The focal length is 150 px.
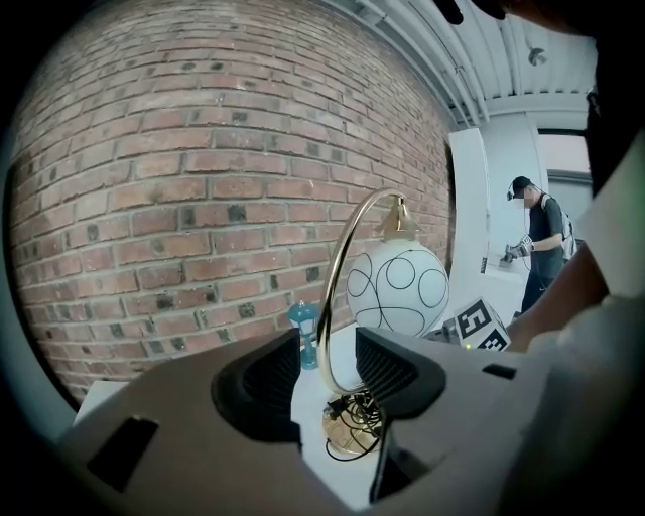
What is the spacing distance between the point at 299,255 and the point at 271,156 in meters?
0.261

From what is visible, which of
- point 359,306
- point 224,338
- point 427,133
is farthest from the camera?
point 427,133

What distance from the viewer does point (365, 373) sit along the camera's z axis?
73 mm

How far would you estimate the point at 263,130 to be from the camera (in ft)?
0.964

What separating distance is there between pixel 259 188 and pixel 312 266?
246mm

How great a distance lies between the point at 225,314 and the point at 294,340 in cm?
33.3

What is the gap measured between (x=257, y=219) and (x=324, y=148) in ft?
0.914

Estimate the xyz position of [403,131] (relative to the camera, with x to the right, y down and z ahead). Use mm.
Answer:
(393, -620, 581)

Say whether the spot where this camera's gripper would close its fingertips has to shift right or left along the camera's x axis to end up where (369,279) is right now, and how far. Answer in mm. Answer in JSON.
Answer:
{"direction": "right", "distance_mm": 39}

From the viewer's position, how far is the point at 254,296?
35.3 centimetres

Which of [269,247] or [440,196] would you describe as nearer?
[269,247]

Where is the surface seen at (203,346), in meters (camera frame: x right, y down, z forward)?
(-0.307, 0.229, 0.290)

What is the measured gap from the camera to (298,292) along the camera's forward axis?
418 millimetres

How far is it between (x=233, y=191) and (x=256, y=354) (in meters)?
0.342

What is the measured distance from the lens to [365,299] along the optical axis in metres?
0.153

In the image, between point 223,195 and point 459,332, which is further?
point 223,195

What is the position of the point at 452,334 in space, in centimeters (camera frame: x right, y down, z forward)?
(21.5, 13.2, 19.5)

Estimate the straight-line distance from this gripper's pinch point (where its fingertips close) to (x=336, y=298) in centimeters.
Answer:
39.7

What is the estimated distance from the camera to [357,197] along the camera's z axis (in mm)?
478

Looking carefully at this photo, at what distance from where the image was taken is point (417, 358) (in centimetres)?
4.4

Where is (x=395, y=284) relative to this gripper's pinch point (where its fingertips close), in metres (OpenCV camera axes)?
(0.060, -0.026, 0.027)

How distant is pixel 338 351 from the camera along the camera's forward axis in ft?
1.370

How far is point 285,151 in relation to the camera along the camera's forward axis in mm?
334

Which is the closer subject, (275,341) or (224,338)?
(275,341)

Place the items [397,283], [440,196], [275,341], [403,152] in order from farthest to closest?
[440,196] > [403,152] > [397,283] > [275,341]

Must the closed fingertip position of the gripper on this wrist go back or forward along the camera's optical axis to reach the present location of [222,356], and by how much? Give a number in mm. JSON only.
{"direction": "back", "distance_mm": 55}

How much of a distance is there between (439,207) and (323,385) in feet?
3.984
